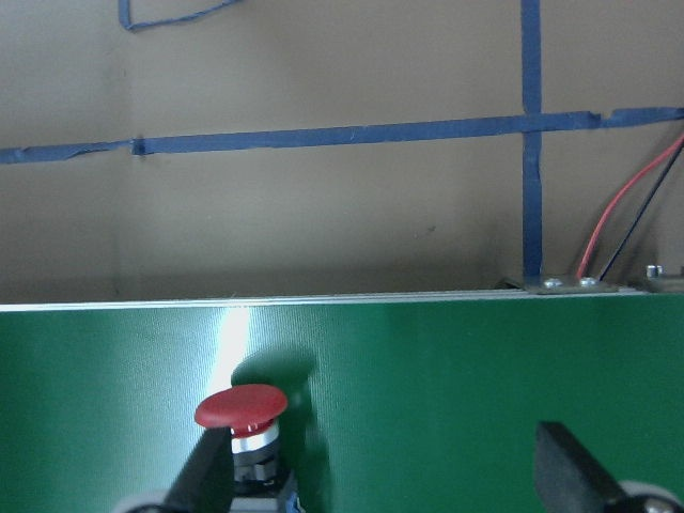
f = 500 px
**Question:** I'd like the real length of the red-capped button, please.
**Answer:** 38 mm

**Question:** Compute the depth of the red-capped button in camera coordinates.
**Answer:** 218 mm

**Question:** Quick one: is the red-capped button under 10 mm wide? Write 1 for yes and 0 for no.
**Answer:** 0

